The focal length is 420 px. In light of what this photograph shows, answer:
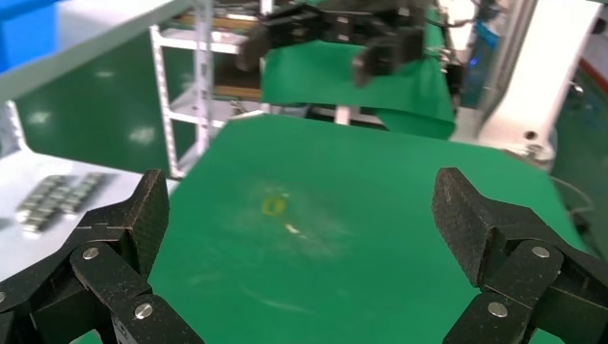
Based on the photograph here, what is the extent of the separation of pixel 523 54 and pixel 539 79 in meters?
0.127

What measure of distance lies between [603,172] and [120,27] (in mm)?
2803

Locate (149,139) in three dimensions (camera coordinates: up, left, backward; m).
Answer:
(0.182, 0.862, -2.270)

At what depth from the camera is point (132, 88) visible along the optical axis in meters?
2.752

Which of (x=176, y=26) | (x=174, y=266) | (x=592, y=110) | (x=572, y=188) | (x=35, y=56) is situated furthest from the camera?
(x=592, y=110)

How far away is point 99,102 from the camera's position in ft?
8.357

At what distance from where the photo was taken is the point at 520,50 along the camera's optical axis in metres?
1.812

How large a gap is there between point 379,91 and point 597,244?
131.7 cm

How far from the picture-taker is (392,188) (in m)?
0.715

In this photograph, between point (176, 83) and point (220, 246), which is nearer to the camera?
point (220, 246)

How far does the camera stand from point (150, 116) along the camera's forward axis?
2.475 metres

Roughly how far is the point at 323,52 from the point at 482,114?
1.047 m

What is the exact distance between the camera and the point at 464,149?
0.840m

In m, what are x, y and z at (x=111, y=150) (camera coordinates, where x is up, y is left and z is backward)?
(0.112, 1.027, -2.147)

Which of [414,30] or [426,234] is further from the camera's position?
[426,234]

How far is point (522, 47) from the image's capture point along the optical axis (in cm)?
177.9

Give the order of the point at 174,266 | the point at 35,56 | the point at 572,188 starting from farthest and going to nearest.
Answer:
the point at 572,188
the point at 174,266
the point at 35,56

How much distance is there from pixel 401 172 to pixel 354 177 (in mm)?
90

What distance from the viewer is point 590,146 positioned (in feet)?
9.008

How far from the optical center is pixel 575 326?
0.104 m

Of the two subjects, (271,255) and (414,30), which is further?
(271,255)

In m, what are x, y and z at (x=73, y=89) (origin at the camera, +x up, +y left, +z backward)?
(0.553, 1.542, -2.657)

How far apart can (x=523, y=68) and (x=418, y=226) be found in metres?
1.487
